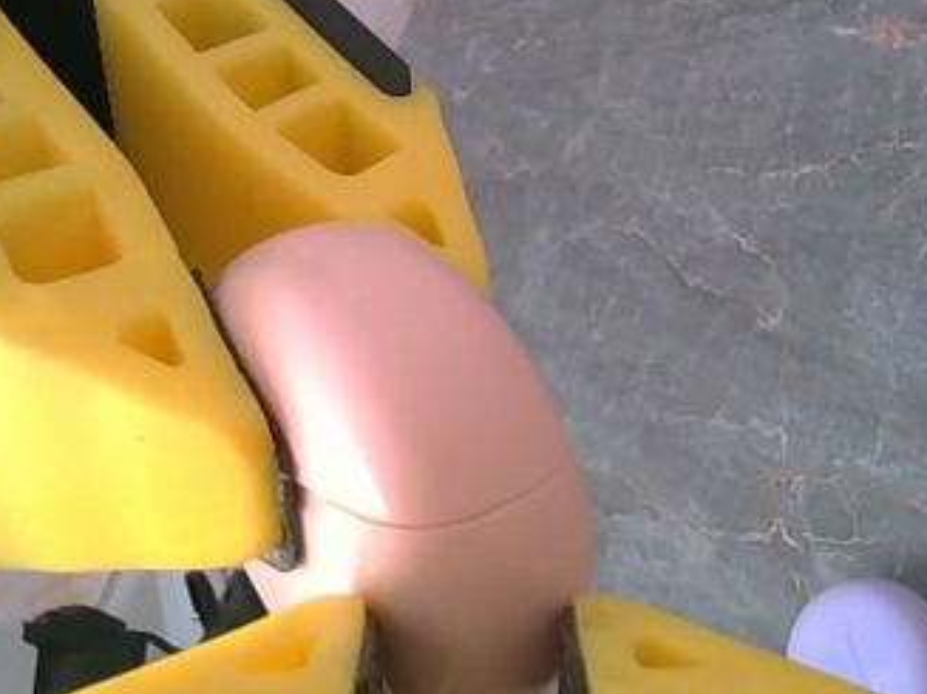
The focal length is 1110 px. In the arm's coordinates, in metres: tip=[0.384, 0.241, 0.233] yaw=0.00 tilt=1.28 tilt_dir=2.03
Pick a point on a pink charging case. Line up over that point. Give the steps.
Pink charging case: at (446, 511)
Going straight down, the gripper lands at: (477, 648)
Error right in the picture ≈ 0.011 m, after correcting for the viewing angle (in raw pixels, the point is left of the landing spot)
Error up in the picture ≈ 0.007 m
Picture right, in the arm's axes = (cos(yaw), sin(yaw)) = (cos(0.00), sin(0.00)) = (1.000, 0.000)
Picture up, in the arm's axes = (-sin(yaw), cos(yaw)) = (0.000, 1.000)
Move = error right × picture right + error up × picture up = 0.011 × (1.000, 0.000) + 0.007 × (0.000, 1.000) = (0.011, 0.007) m
New position = tip + move = (0.384, 0.241) + (0.011, 0.007) = (0.395, 0.248) m
Length of the move = √(0.011² + 0.007²) = 0.013 m
Already lined up (within 0.02 m)? 0.013 < 0.02, so yes
